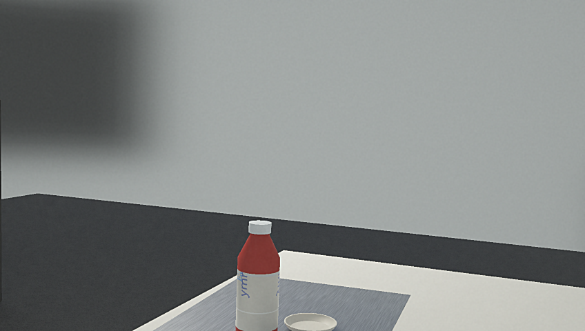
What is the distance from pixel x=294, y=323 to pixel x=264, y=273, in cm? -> 12.6 centimetres
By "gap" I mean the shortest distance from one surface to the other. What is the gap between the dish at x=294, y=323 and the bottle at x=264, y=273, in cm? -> 1.5 centimetres
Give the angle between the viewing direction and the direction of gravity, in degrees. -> 84 degrees
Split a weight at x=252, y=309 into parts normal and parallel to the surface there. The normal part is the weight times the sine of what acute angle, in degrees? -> 0 degrees
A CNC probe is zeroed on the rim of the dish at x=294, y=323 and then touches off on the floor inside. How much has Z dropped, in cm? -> 0.9 centimetres
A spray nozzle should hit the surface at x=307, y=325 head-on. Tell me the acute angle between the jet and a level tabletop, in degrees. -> 90 degrees
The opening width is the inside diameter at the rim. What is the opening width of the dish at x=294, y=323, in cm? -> 7.1 centimetres
